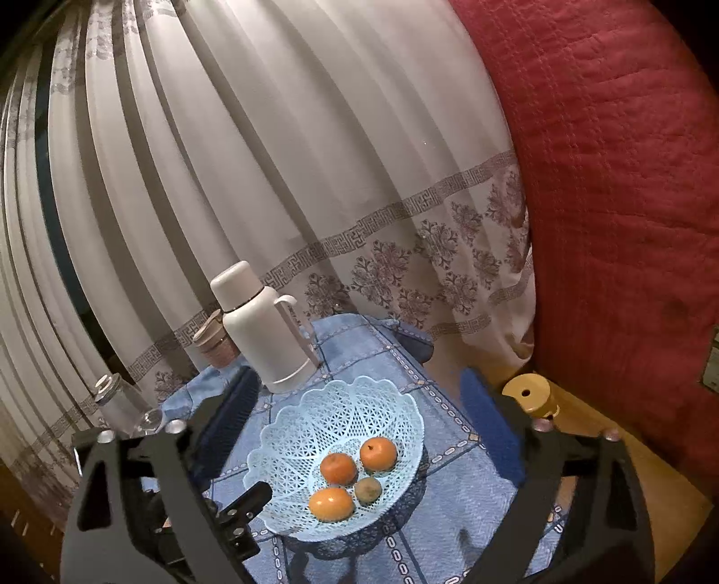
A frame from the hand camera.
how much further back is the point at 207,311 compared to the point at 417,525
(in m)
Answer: 0.483 m.
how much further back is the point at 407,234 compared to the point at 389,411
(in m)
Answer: 0.433 m.
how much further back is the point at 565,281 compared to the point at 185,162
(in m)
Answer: 0.189 m.
